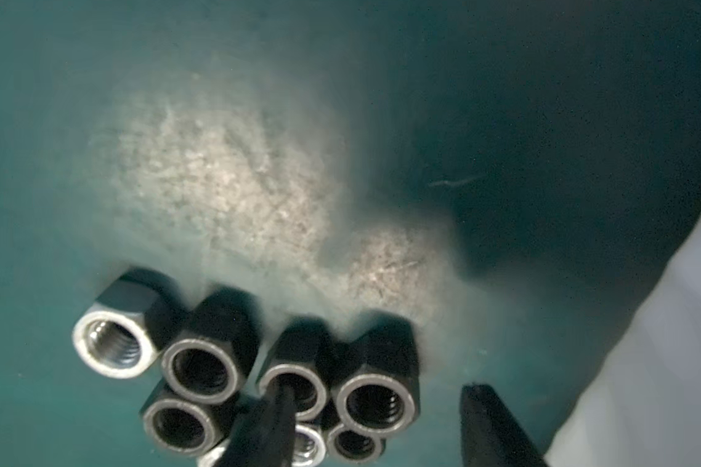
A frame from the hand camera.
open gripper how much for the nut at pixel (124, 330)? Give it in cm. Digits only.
2.9

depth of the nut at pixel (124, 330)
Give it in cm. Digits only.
12.5

